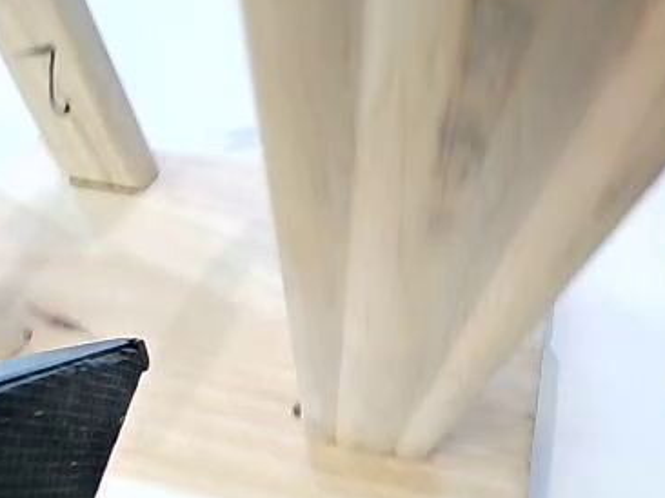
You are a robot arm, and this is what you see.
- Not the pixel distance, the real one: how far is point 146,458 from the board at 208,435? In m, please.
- Roughly 0.020 m.
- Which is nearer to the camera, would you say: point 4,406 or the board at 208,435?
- Point 4,406.
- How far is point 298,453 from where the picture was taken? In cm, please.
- Roughly 18.1 cm.
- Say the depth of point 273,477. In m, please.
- Roughly 0.176 m.
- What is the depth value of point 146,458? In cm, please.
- Roughly 18.7 cm.
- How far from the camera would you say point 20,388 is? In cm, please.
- Roughly 7.9 cm.
